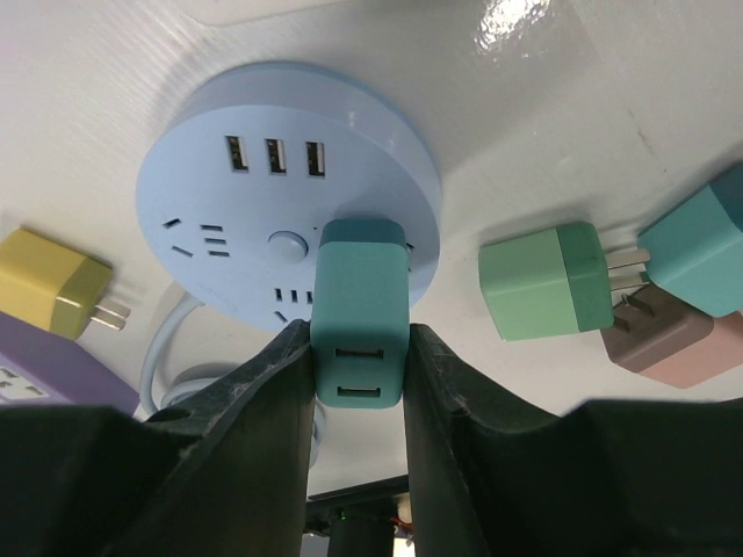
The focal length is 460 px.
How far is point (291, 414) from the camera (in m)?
0.106
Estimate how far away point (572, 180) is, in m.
0.162
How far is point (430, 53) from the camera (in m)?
0.136
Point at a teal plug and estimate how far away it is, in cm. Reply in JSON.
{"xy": [361, 313], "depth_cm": 12.0}
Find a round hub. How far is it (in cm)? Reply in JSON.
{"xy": [279, 186], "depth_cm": 14.1}
